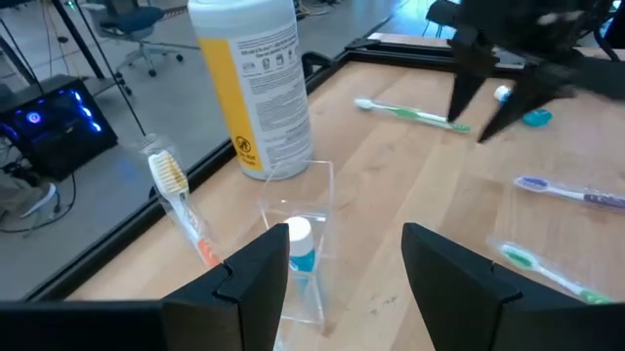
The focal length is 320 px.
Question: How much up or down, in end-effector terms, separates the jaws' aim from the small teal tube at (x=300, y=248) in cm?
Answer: down by 6.9 centimetres

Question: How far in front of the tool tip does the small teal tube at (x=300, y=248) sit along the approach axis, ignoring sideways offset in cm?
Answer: approx. 10.0 centimetres

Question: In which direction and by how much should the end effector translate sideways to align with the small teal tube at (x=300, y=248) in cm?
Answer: left by 2.1 centimetres

